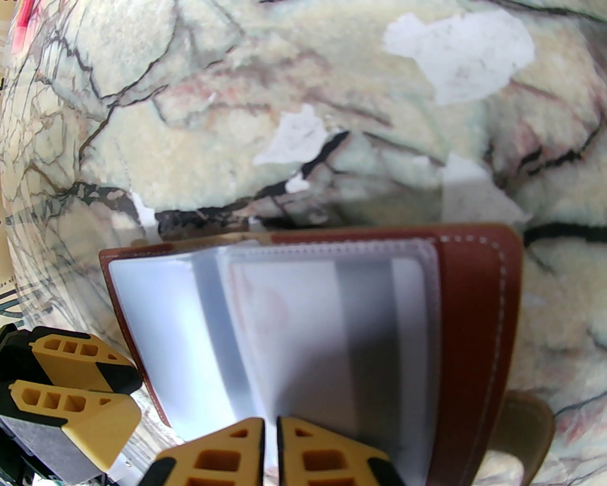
1. Which of these is closer to the viewer: the spot at (213,420) or the spot at (376,444)?
The spot at (376,444)
2. Quick sanity check: the spot at (270,176) more than 12 centimetres out from the camera? Return a boolean.
False
3. I want the one farther from the camera, the spot at (181,60) or the spot at (10,302).
The spot at (10,302)
4. Determine whether the spot at (414,442) is located at a distance greater than 3.7 centimetres from the camera. Return a boolean.
True
5. Find the depth of the spot at (200,460). Round it. Say it as you would aloud.
Six centimetres
6. How much is the distance from the spot at (270,176) to the spot at (376,444)? Round it. Say it as you would aloud.
Eight centimetres
